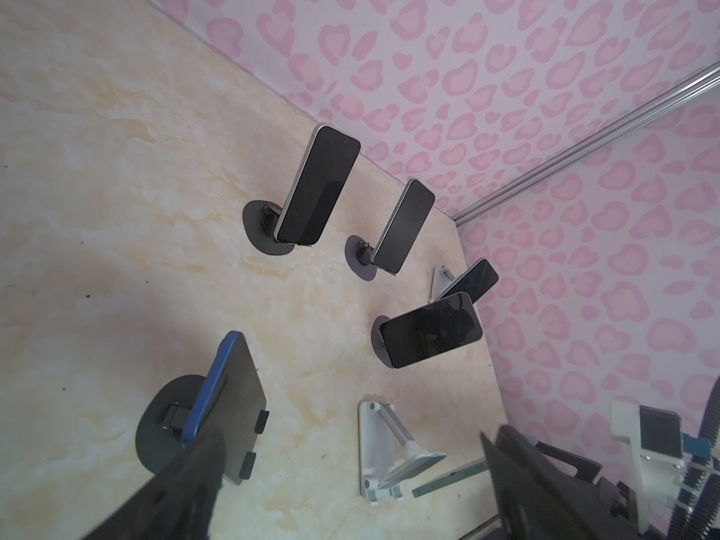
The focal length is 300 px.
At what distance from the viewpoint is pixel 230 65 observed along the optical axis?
507 millimetres

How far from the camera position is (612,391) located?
68.4 centimetres

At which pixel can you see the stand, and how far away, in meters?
(385, 449), 0.443 meters

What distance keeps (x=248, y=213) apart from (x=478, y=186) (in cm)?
73.0

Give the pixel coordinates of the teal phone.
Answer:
(450, 477)

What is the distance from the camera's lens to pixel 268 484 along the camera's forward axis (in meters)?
0.316

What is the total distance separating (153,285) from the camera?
30.6 cm

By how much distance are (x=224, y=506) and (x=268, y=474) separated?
4.8 cm

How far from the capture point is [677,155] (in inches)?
26.88

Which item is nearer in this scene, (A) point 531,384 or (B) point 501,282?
(A) point 531,384

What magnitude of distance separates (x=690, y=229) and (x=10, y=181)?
107.3 centimetres

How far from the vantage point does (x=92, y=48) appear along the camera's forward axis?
0.349 m

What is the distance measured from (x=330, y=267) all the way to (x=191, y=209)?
0.710ft

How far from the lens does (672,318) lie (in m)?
0.640

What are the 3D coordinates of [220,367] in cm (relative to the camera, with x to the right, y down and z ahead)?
(-8.8, 5.7, 18.9)

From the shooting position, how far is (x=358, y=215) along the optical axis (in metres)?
0.615

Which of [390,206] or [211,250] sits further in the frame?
[390,206]

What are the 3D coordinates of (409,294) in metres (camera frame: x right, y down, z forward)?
(0.103, 0.049, 0.642)

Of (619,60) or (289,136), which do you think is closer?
(289,136)
